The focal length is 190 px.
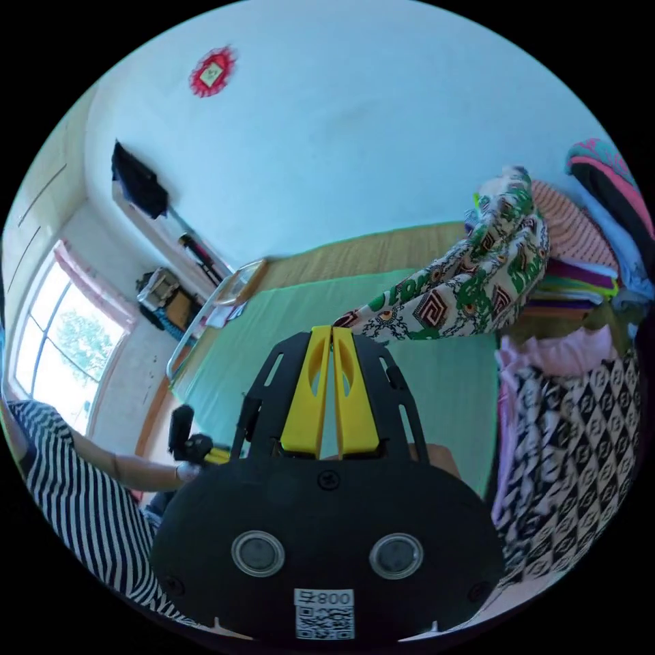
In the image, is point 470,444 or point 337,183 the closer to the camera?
point 470,444

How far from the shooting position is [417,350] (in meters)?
0.453

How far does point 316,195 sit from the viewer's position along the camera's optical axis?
2.513ft

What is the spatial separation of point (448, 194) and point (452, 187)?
0.111ft

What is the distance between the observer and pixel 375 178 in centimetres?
61.9

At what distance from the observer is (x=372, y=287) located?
0.651 metres

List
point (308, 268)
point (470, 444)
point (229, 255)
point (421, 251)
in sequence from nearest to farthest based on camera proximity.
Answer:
point (470, 444)
point (421, 251)
point (308, 268)
point (229, 255)

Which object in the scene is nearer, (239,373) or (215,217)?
(239,373)

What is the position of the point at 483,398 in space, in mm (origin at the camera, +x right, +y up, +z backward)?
(331, -140, -318)

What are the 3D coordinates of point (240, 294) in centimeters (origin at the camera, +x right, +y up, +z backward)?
(-54.6, 23.5, -109.3)

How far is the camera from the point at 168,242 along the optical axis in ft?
5.282

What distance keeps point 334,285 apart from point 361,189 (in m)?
0.447

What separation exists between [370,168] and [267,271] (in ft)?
2.918

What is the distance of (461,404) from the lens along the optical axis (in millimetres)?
336

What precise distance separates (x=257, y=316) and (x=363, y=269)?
575mm

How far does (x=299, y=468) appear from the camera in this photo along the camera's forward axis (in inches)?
1.86

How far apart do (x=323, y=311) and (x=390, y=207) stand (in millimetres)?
549

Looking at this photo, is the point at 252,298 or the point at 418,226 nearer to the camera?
the point at 418,226

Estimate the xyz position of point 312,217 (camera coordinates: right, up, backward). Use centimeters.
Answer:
(-8.7, 59.0, -87.7)

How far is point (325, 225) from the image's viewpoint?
89.6 centimetres

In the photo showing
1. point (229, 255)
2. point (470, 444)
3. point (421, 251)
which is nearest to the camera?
point (470, 444)

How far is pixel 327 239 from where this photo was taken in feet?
3.188

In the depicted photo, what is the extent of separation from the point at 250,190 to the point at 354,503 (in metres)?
1.207
